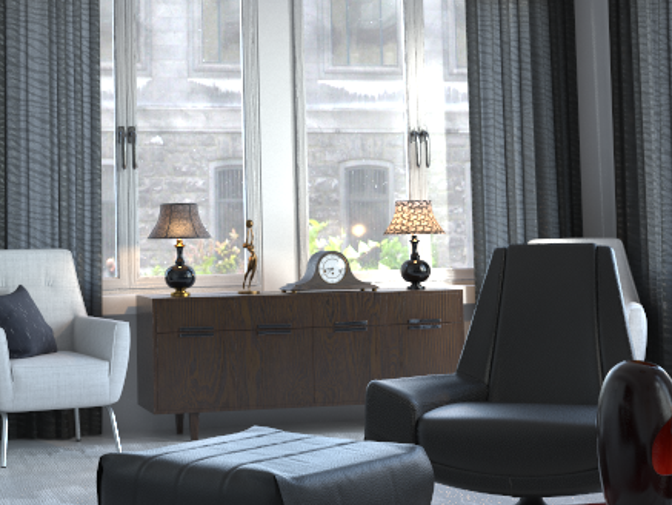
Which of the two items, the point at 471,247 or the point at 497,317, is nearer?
the point at 497,317

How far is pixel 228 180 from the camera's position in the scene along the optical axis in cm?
632

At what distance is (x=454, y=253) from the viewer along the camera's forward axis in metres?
6.69

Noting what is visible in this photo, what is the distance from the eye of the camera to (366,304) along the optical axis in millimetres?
5991

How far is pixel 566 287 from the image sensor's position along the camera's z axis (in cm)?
432

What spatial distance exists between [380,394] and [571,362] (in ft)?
2.29

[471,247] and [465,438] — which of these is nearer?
[465,438]

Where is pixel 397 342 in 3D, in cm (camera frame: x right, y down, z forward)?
(26, 39, 604)

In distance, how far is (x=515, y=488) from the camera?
3.73 metres

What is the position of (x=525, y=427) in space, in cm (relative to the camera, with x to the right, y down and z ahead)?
(49, 46, 371)

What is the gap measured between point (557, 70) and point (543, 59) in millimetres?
91

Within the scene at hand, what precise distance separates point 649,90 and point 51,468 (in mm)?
3177

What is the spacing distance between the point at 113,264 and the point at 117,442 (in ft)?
3.43

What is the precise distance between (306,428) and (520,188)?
61.7 inches

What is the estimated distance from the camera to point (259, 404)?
5.84 metres

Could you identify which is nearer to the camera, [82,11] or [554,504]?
[554,504]

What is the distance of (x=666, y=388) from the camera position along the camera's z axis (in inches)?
100

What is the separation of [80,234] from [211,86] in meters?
0.95

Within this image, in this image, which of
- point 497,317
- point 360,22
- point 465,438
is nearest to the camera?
point 465,438

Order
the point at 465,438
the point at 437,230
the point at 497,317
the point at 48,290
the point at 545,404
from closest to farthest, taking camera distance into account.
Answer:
the point at 465,438 < the point at 545,404 < the point at 497,317 < the point at 48,290 < the point at 437,230

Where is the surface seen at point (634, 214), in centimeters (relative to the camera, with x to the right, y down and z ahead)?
(138, -18, 654)

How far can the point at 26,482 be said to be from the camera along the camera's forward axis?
483cm

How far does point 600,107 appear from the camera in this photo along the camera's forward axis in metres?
6.91
